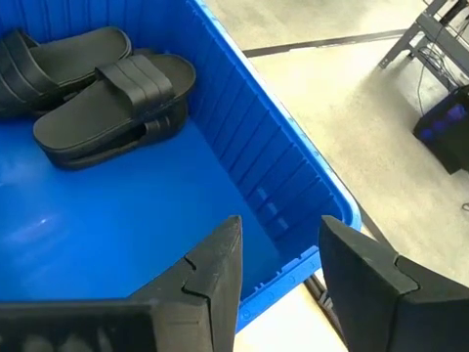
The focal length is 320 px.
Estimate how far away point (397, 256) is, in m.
0.076
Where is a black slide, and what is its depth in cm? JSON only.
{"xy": [27, 73], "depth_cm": 46.6}
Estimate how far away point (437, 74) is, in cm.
276.4
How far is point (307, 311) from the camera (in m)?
0.546
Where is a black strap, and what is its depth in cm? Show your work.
Pixel: (138, 79)
Endpoints: (119, 62), (160, 109)
Size in the image = sqrt((160 - 119)^2 + (109 - 62)^2) = 62 px
True size ≈ 9.8 cm
Distance from the camera = focal length * true size / size in the image = 320 * 9.8 / 62 = 50.6 cm
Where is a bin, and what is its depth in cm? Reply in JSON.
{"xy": [62, 235], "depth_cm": 46.0}
